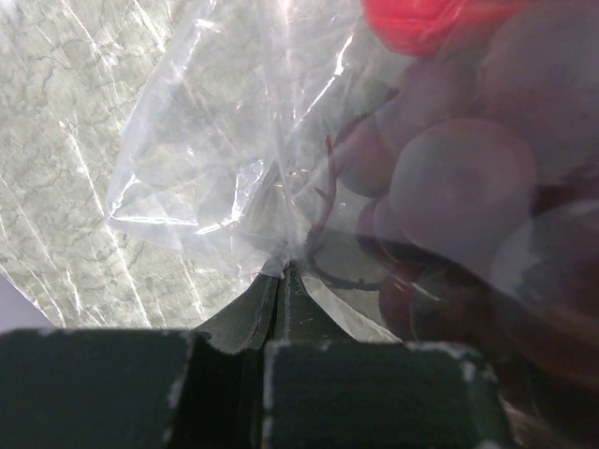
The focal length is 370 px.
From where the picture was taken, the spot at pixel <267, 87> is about 11 cm away.
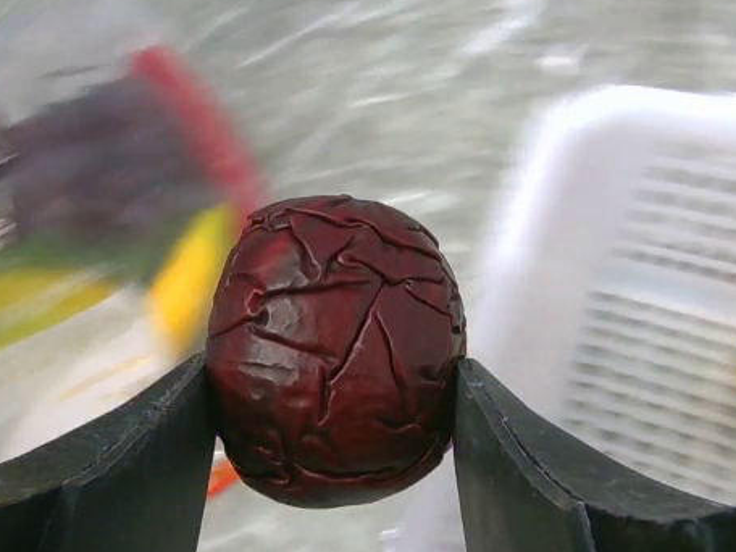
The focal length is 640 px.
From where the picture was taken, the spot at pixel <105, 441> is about 9 cm away.
